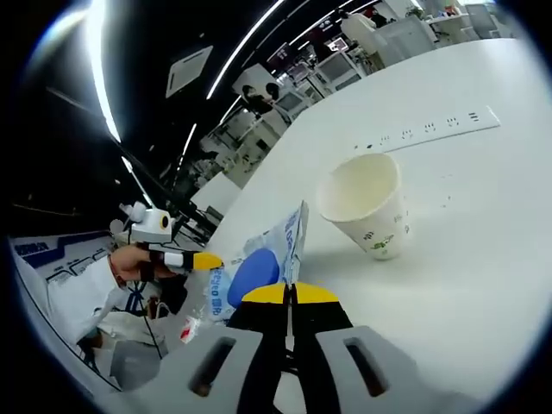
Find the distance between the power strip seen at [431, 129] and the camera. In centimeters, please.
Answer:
19.3 cm
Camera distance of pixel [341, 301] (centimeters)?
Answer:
15.4 cm
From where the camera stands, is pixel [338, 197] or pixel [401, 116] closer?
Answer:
pixel [338, 197]
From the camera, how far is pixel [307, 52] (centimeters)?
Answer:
251.2 cm
